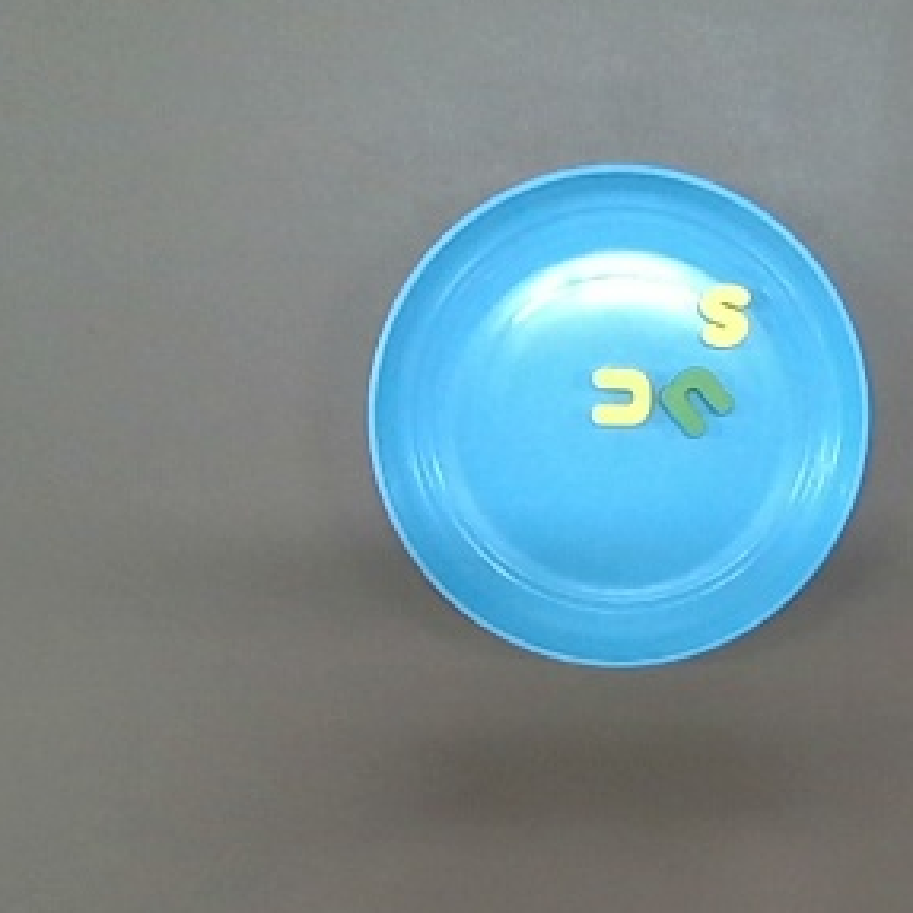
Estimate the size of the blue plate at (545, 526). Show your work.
Actual size ~ 19.7 cm
Edge pixels: (370, 416), (870, 416)
Size in the image = 870 - 370 = 500 px
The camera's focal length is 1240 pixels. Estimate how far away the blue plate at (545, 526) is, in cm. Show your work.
Distance from the camera = focal length * actual size / size in the image = 1240 * 19.7 / 500 = 48.9 cm
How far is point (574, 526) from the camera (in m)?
0.51
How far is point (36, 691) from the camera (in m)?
0.54
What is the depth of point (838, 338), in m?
0.48
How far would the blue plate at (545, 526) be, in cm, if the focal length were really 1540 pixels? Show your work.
Distance from the camera = focal length * actual size / size in the image = 1540 * 19.7 / 500 = 60.7 cm
